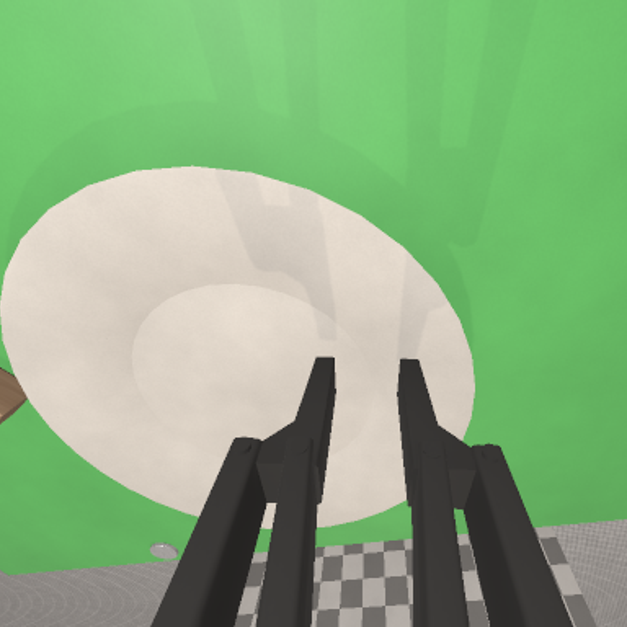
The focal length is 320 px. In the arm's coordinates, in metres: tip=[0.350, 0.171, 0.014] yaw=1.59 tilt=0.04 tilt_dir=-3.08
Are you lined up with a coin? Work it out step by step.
Coin: pixel (164, 551)
Going straight down, the gripper lands at: (367, 353)
Error right in the image ≈ -0.146 m
Error up in the image ≈ -0.185 m
Image right, in the arm's axes = (cos(yaw), sin(yaw)) = (cos(1.59), sin(1.59)) = (-0.019, 1.000)
Image up, in the arm's axes = (-sin(yaw), cos(yaw)) = (-1.000, -0.019)
Move = error right × image right + error up × image up = -0.146 × (-0.019, 1.000) + (-0.185) × (-1.000, -0.019) = (0.188, -0.142) m
Target = tip + move = (0.350, 0.171) + (0.188, -0.142) = (0.538, 0.029) m
Length of the move = √(0.188² + (-0.142)²) = 0.236 m
Lined up (within 0.02 m)? 0.236 ≥ 0.02, so no
